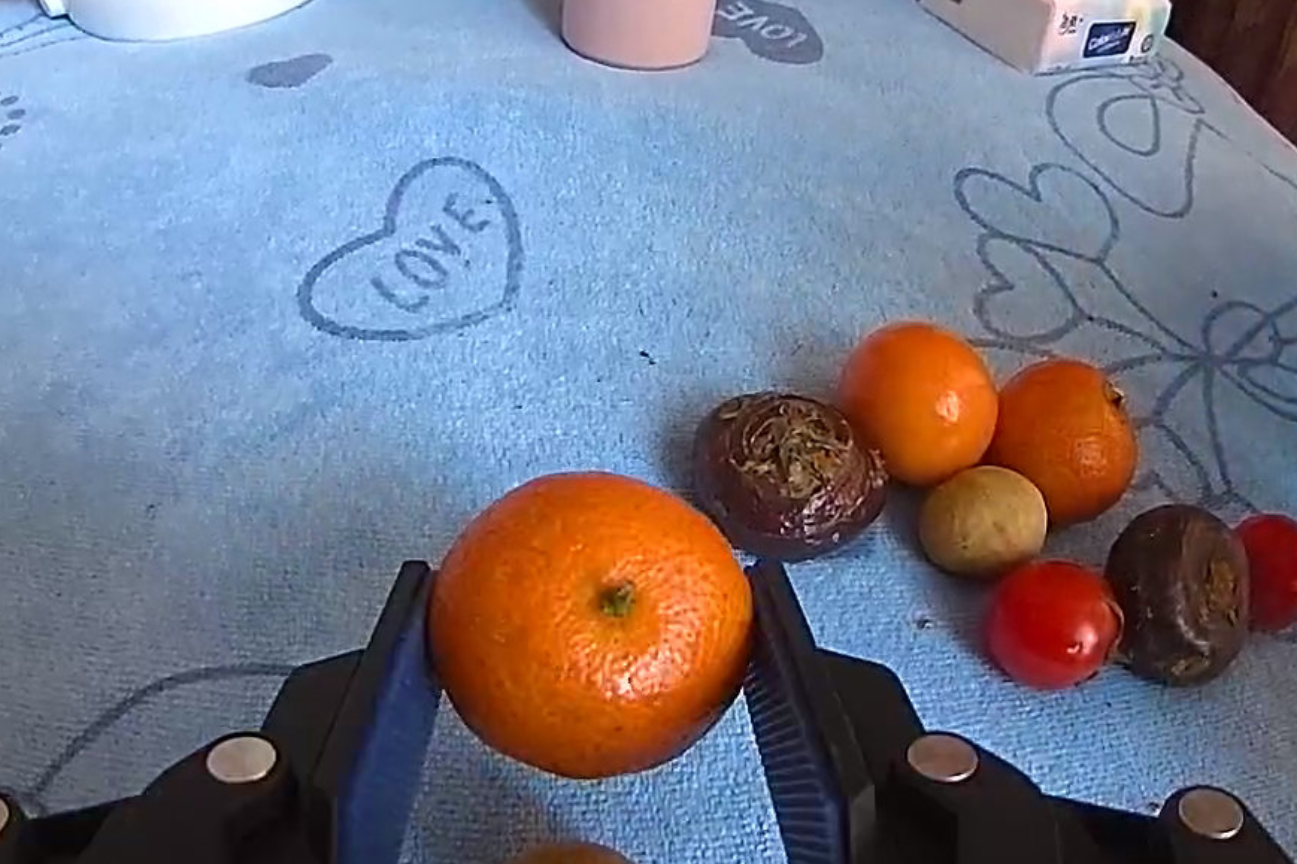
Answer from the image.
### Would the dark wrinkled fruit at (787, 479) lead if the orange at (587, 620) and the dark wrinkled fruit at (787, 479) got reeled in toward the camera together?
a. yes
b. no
b

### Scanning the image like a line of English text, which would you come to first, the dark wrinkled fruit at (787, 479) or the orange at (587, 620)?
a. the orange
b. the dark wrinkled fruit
a

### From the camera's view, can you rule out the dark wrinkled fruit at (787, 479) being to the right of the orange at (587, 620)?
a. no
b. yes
a

